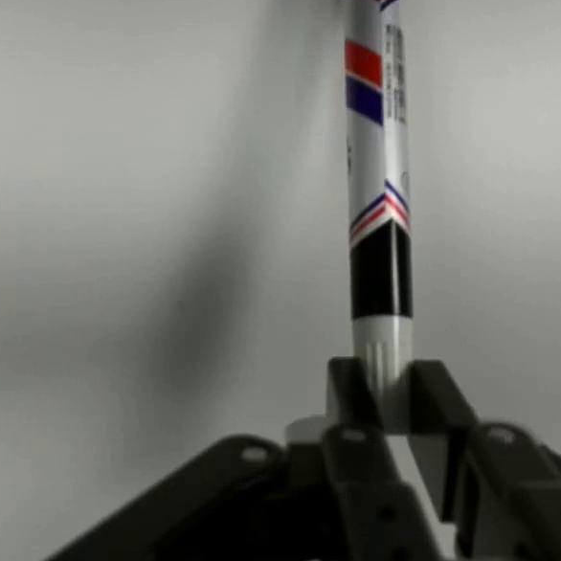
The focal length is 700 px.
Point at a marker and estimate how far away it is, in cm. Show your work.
Pixel: (378, 176)
Edge pixels: (350, 207), (407, 205)
Size in pixels = √((407 − 350)² + (207 − 205)²) = 57 px
Physical size ≈ 1.4 cm
Depth = focal length × physical size / size in pixels = 700 × 1.4 / 57 = 17.2 cm
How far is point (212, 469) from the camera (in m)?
0.116
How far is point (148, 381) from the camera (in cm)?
23.4
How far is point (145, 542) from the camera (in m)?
0.098
